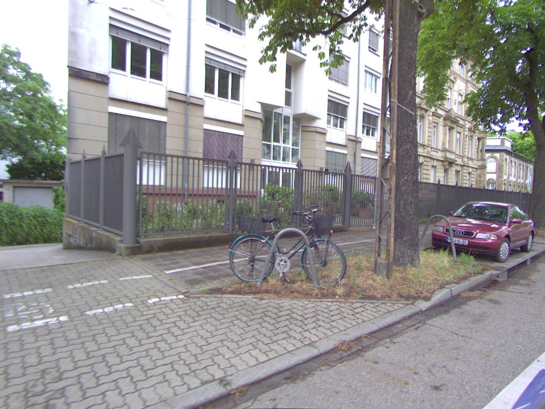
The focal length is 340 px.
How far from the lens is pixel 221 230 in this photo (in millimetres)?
8830

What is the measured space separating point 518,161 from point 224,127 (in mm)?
54050

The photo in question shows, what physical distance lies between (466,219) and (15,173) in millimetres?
30586

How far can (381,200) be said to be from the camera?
5575mm

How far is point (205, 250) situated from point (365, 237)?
4970mm

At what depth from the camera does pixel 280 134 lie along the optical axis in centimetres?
1833

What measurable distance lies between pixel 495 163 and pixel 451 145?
19.1 m

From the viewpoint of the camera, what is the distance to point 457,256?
848 cm

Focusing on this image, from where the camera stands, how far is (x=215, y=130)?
1499 cm

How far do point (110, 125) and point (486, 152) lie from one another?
49.6 metres

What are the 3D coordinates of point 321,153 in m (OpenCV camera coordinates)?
(2.87, -2.90, 19.70)

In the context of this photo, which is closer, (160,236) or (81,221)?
(160,236)

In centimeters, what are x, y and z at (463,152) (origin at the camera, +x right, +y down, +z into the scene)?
(2000, -519, 3477)

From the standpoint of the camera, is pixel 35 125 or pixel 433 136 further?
pixel 433 136

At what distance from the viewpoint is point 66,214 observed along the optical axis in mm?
11168

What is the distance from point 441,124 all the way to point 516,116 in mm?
18730

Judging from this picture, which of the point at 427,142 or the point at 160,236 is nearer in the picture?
the point at 160,236

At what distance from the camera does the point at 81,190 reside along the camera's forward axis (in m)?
9.77

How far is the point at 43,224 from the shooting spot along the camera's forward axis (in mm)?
17831

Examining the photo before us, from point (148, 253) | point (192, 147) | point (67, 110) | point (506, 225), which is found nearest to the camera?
point (148, 253)

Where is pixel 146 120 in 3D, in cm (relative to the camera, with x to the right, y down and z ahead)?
(-475, -308, 1295)

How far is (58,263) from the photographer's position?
598cm

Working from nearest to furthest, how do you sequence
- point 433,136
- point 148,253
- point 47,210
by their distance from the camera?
point 148,253
point 47,210
point 433,136
